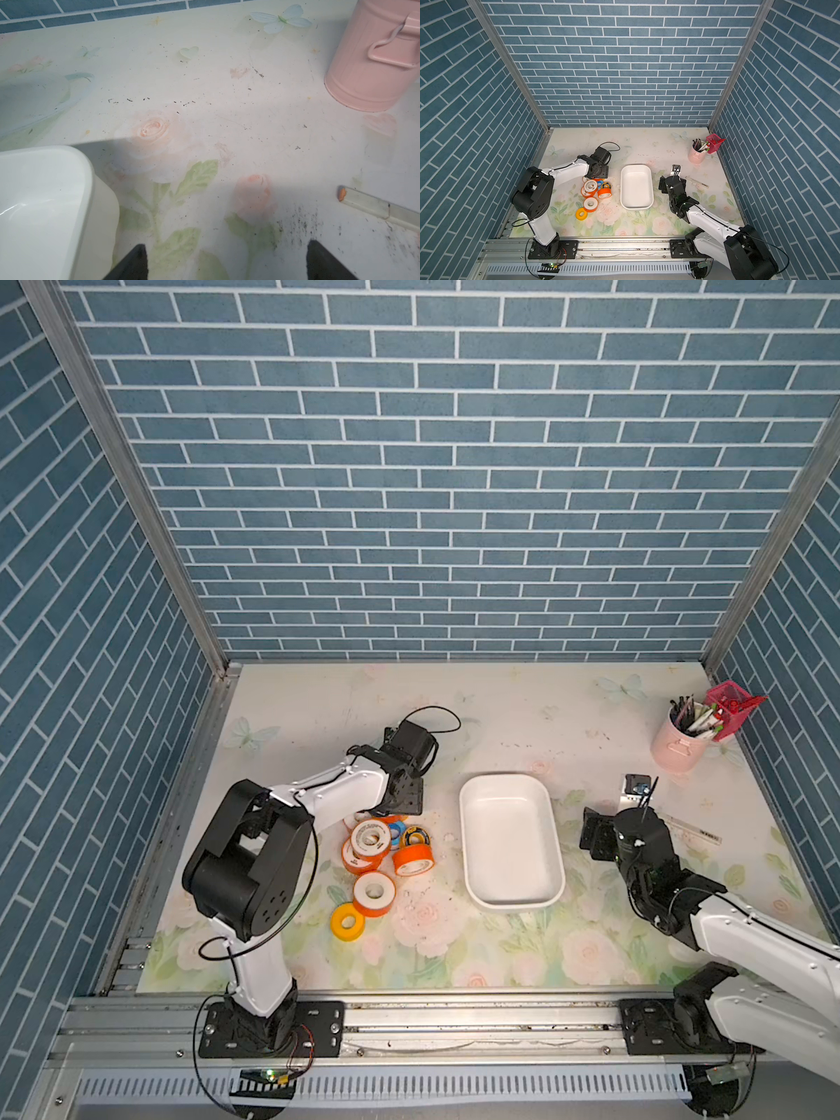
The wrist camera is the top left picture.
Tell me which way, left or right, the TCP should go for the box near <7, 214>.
left
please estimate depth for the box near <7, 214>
about 20.0 centimetres
